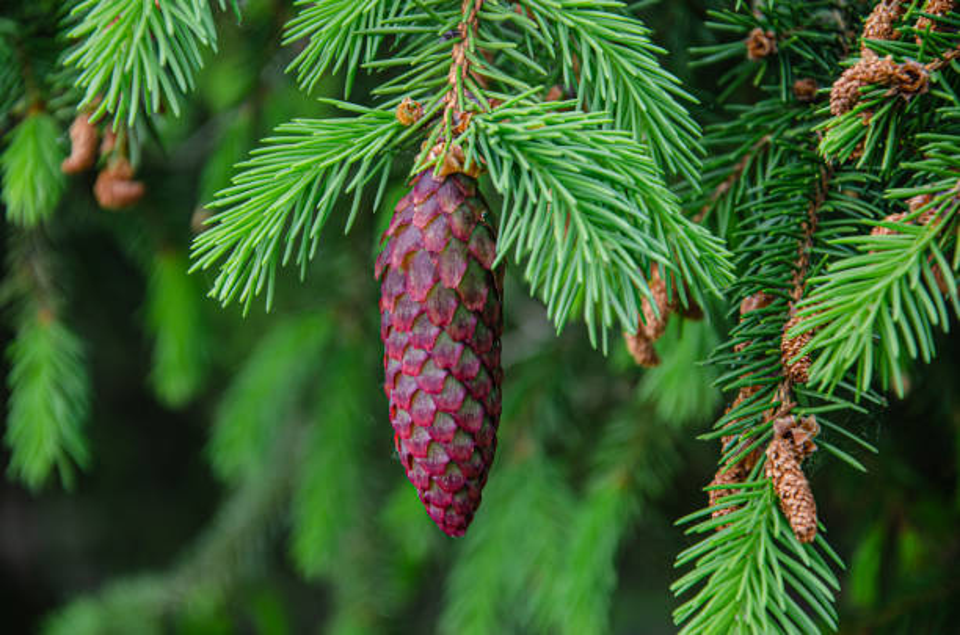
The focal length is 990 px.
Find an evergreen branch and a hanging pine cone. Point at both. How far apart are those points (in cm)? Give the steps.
Evergreen branch: pixel (576, 215), depth ≈ 25.9 cm
Hanging pine cone: pixel (443, 344), depth ≈ 27.2 cm
Gap across the image ≈ 4.9 cm
Depth gap = 27.2 − 25.9 = 1.3 cm
Straight-line distance = √(gap across the image² + depth gap²) = √(4.9² + 1.3²) = 5.1 cm
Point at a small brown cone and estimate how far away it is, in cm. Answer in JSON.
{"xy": [792, 474], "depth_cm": 26.9}
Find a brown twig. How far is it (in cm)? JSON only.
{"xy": [781, 400], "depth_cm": 28.1}
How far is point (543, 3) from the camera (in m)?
0.292
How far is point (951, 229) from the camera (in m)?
0.254
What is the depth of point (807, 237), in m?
0.298
